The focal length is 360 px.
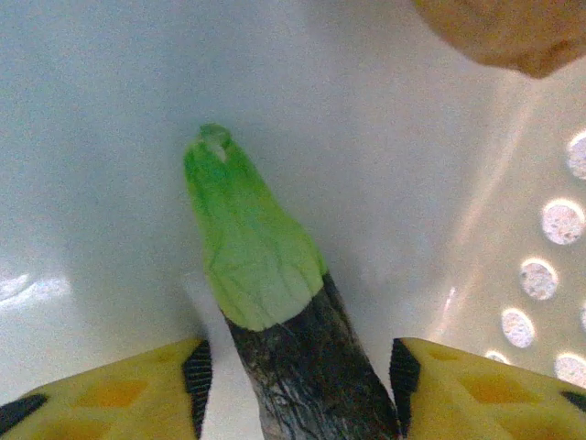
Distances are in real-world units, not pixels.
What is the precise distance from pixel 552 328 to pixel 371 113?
64 mm

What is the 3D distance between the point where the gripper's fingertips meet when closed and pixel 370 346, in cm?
2.5

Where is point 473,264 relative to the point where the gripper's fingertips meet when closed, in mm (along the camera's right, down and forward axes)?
(48, -23, 6)

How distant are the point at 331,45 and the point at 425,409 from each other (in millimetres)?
72

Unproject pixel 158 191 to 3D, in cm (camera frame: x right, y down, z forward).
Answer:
(-2.6, -0.6, 7.0)

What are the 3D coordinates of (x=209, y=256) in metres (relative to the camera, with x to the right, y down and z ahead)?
(-0.017, 0.006, 0.070)

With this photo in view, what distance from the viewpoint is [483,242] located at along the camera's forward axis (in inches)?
3.74

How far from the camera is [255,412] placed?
107 mm

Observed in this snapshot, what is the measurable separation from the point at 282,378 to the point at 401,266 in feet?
0.14

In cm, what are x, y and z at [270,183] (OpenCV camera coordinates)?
(-0.5, -0.8, 7.5)

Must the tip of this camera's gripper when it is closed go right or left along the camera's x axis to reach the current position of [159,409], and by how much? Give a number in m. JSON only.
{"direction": "left", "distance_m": 0.025}

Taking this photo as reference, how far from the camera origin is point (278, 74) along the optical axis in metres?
0.07

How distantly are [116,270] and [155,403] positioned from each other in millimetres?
28

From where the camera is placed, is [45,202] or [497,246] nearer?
[45,202]

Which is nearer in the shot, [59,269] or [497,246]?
[59,269]

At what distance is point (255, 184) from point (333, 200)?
20mm

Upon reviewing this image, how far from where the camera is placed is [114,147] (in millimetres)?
64

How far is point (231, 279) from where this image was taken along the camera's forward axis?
0.07 m

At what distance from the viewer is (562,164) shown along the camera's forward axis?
0.07m

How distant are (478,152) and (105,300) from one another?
3.60 inches

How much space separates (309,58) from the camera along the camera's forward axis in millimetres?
66

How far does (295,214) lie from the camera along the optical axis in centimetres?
8.0

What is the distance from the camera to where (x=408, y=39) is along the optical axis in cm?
6.9
